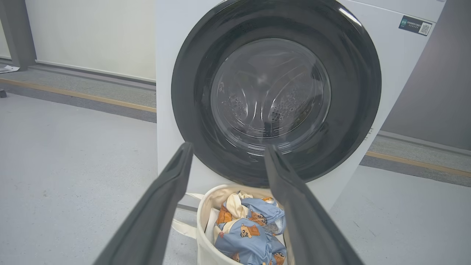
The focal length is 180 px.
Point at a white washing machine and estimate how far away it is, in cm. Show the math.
Location: (283, 71)
Endpoints: (156, 104), (393, 104)
Span in the image = 393 - 156 = 237 px
True span ~ 61.0 cm
Distance from the camera = focal length * true span / span in the image = 180 * 61.0 / 237 = 46.3 cm
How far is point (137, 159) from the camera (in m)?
0.919
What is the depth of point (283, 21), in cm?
35.2
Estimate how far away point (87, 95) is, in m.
1.203
